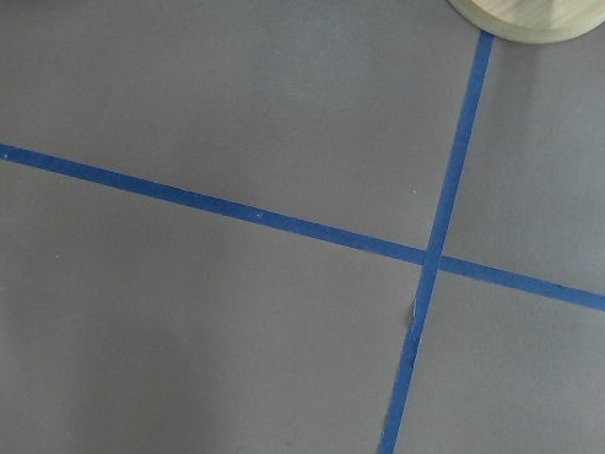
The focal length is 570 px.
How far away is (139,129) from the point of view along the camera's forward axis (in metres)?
0.370

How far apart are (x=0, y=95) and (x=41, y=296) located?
0.135 m

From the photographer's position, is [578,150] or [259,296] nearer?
[259,296]

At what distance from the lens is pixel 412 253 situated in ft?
1.243

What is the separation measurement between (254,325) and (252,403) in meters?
0.050

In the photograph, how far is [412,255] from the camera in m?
0.379

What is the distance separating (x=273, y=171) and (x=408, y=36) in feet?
0.422

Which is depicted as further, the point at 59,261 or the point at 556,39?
the point at 556,39

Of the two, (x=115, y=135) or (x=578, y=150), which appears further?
(x=578, y=150)

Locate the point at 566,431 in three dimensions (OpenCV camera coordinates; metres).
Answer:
(0.173, 0.135, 0.380)

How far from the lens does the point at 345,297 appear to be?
37.3 cm

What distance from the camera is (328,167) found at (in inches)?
14.89

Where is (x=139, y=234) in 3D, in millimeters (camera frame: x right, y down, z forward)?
(-107, 5, 365)

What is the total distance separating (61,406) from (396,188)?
0.854 feet

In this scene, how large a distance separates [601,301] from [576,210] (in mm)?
63

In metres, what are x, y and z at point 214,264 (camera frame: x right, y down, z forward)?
(-0.058, 0.025, 0.368)

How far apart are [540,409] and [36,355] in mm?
331

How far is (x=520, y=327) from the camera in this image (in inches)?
15.03

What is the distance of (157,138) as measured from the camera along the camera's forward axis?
37.1 centimetres

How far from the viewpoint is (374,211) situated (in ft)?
1.243

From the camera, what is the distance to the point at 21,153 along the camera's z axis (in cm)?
36.3
